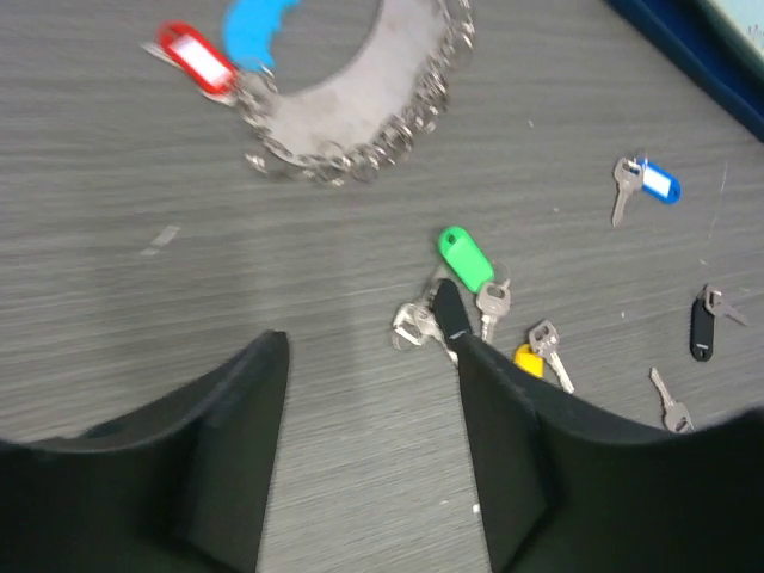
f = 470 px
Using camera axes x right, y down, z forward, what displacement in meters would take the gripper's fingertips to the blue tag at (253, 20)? (-0.072, -0.175, 0.122)
